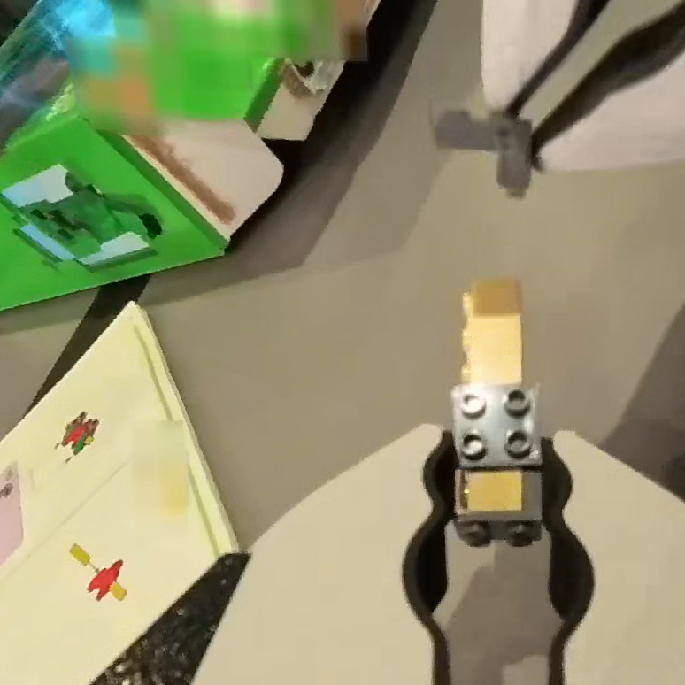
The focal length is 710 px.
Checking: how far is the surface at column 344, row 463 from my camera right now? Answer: approximately 223 mm
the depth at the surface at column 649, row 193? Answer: approximately 209 mm
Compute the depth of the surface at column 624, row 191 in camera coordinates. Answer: approximately 217 mm
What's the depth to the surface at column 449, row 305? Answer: approximately 238 mm
